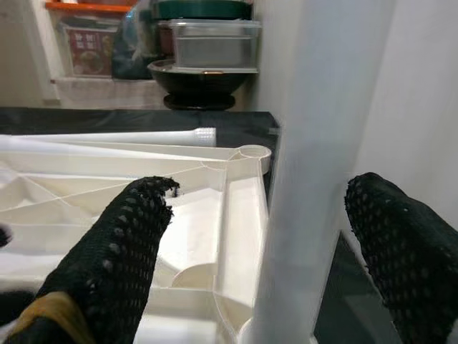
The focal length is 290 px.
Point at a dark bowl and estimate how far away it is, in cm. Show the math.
Pixel: (177, 82)
Edges: (152, 73), (236, 88)
Apparent size = √((236 − 152)² + (88 − 73)²) = 85 px
Real size ≈ 28.6 cm
Depth = focal length × real size / apparent size = 290 × 28.6 / 85 = 97.6 cm
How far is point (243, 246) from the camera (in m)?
0.297
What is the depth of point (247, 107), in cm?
104.8
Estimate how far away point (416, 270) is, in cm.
6.5
